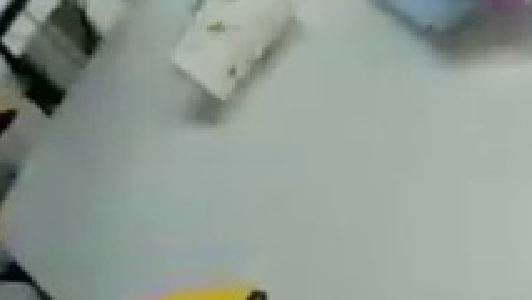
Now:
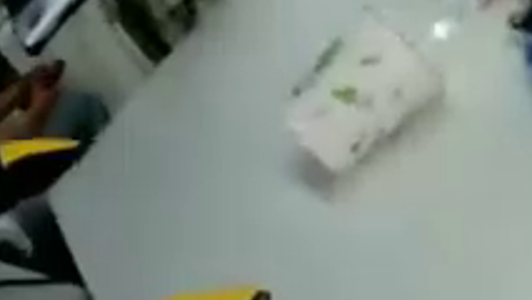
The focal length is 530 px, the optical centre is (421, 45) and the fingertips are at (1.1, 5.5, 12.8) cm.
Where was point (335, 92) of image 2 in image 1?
[209, 27]
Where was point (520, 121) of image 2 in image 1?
[357, 20]
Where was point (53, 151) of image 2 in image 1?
out of view
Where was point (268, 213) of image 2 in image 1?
[169, 153]
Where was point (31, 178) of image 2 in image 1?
out of view
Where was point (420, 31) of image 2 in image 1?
out of view
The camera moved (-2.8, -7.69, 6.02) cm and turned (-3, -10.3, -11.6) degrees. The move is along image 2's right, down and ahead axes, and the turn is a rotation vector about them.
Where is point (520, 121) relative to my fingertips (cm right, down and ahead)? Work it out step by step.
In image 1: (357, 20)
Lens distortion: small
Corrected for the turn = (357, 20) rotated by (3, 10.3, 11.6) degrees = (461, -10)
Shift in y = -10 − 121 = -131 px
Pixels from centre = -10 − 45 = -55 px
Depth = (focal length × move down − pixels from centre × move ahead) / shift = (530 × (-7.69) − (-55) × 6.02) / (-131) = (-4075.7 − (-331.1)) / (-131) = -3744.6 / (-131) = 28.6 cm
Right of the camera ≈ 5.5 cm
Down from the camera ≈ 4.1 cm
From the fingertips = (right, down, depth) − fingertips = (5.5, 4.1, 28.6) − (1.1, 5.5, 12.8) = (4.4, -1.4, 15.8) cm
Between the fingers? no
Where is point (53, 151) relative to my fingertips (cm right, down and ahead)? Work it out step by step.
In image 1: out of view, so can't triangulate
Estimated depth ≈ 22.6 cm
Right of the camera ≈ -19.3 cm
Down from the camera ≈ 5.5 cm
From the fingertips = (right, down, depth) − fingertips = (-19.3, 5.5, 22.6) − (1.1, 5.5, 12.8) = (-20.4, 0.0, 9.8) cm
Between the fingers? no
